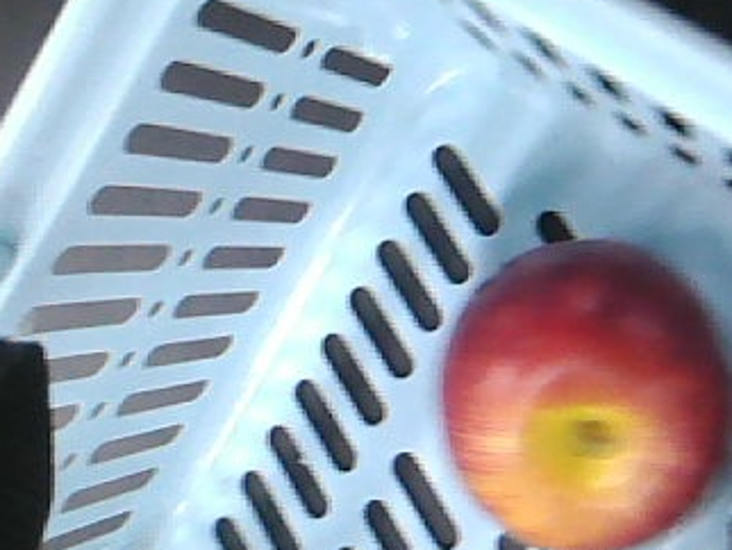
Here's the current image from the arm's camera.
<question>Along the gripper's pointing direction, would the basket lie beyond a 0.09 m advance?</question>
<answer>Yes</answer>
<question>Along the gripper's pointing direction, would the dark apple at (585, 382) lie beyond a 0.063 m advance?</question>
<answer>Yes</answer>
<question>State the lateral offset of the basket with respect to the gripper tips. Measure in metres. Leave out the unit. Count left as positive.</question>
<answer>+0.029</answer>
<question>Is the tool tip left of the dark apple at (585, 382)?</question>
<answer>Yes</answer>
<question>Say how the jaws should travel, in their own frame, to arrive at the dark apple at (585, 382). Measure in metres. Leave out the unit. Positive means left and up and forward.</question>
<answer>(-0.038, -0.084, +0.138)</answer>
